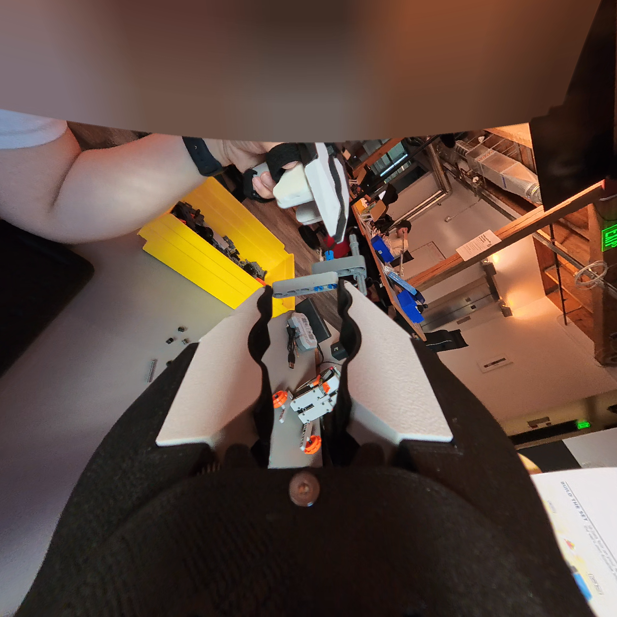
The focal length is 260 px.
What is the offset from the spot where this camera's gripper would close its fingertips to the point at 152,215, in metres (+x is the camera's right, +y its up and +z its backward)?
(-0.187, 0.099, -0.161)

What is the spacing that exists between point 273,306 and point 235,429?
471 mm

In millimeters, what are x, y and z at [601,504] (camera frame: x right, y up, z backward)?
(394, -264, -348)

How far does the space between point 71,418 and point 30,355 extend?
0.078 m

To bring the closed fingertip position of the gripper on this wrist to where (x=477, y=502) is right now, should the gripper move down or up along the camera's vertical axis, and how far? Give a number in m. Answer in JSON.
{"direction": "down", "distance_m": 0.052}

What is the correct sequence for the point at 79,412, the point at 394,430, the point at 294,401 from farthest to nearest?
the point at 294,401, the point at 79,412, the point at 394,430

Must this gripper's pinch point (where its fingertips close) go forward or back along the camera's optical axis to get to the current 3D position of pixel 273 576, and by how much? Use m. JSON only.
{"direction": "back", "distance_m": 0.113}

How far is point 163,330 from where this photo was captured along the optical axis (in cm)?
39.8

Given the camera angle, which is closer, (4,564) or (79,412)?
(4,564)

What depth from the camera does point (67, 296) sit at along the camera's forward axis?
0.306m

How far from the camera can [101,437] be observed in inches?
10.96

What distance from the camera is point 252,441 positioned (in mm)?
76

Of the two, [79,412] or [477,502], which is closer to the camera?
[477,502]

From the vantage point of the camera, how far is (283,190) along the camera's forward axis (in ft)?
0.808

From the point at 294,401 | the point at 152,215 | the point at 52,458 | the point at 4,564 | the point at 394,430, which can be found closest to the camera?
the point at 394,430

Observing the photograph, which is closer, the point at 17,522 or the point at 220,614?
the point at 220,614

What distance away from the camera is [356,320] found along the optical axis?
0.339ft

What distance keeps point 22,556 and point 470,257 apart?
389.7cm

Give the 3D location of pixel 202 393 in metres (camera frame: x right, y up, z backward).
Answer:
(-0.030, -0.024, -0.074)

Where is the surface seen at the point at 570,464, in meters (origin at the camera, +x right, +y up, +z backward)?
(1.223, -0.727, -1.207)

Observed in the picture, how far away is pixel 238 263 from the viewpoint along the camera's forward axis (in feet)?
2.077

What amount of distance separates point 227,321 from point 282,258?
0.603m

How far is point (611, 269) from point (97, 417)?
17.792 feet

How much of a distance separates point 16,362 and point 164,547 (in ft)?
1.114

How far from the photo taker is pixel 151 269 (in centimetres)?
43.6

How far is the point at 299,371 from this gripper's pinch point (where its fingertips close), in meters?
0.500

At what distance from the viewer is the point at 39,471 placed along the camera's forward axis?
9.17 inches
